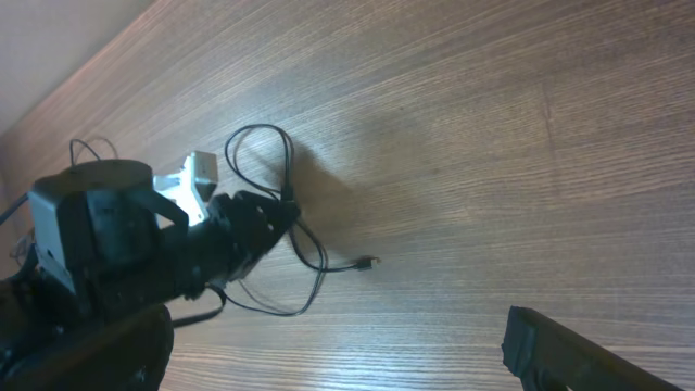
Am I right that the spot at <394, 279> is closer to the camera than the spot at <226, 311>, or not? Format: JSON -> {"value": true}
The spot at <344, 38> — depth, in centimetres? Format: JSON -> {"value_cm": 35.9}
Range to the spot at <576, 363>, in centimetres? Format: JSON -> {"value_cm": 6.9}
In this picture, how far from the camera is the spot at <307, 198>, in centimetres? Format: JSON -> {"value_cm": 40.6}
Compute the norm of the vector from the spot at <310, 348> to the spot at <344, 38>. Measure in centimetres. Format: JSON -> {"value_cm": 36.0}
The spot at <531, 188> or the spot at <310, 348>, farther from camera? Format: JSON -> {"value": "spot at <310, 348>"}
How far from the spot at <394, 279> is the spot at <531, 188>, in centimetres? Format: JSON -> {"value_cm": 15.8}
